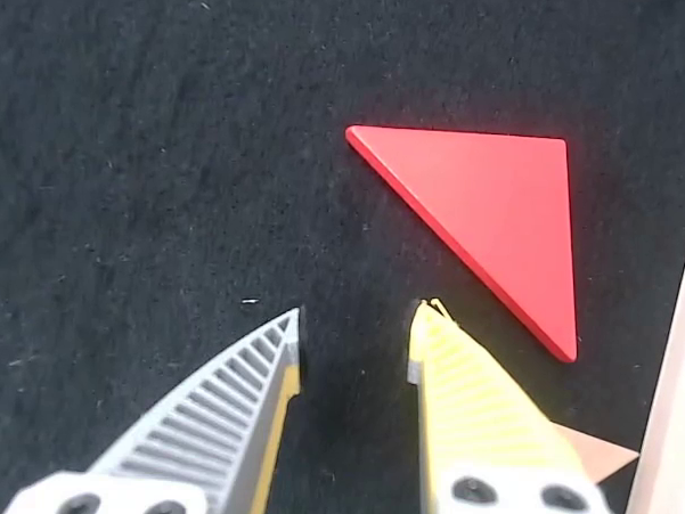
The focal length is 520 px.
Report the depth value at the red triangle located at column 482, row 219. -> ~15.8 centimetres.
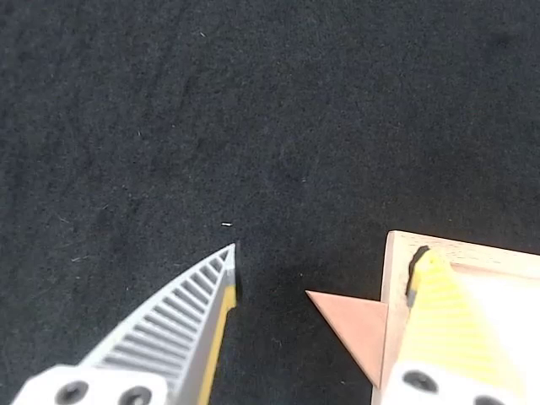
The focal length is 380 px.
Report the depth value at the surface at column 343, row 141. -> ~18.3 centimetres.
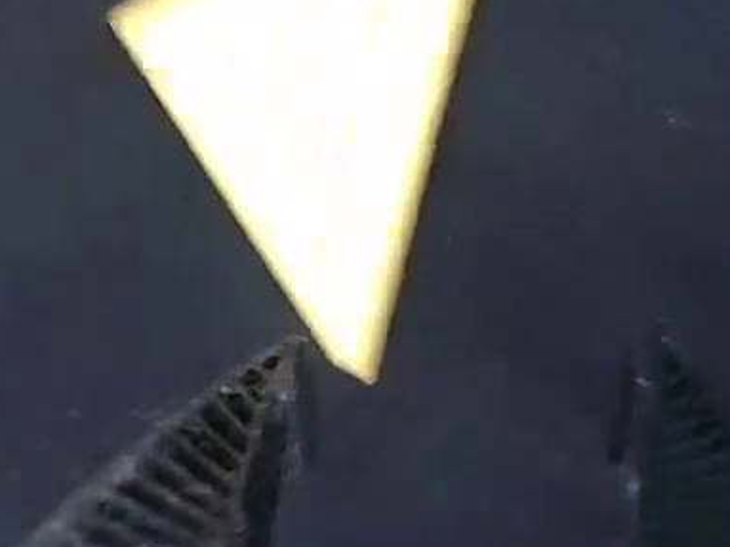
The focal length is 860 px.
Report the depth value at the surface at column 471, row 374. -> ~17.9 centimetres.
